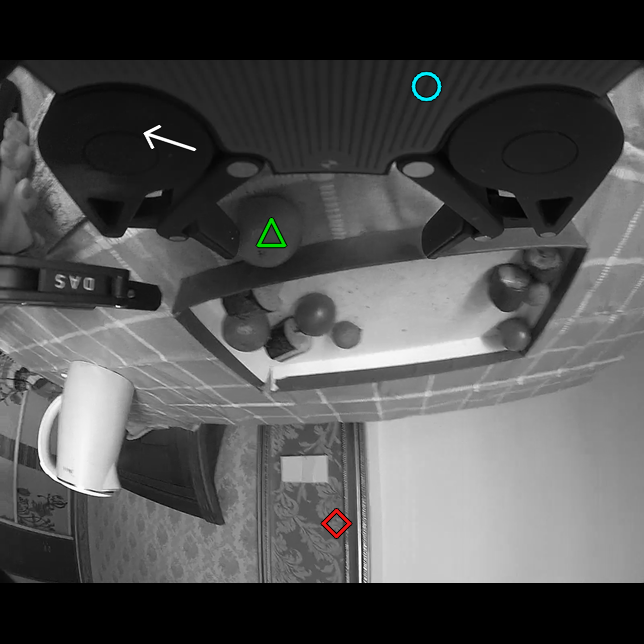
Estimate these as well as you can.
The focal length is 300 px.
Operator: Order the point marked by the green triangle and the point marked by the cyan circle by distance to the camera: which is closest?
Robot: The point marked by the cyan circle.
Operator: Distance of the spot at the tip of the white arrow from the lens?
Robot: 42 millimetres.
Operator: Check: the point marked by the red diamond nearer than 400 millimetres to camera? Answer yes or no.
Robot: No.
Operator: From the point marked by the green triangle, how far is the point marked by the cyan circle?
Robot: 126 millimetres.
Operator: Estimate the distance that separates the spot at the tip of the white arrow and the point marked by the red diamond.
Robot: 935 millimetres.
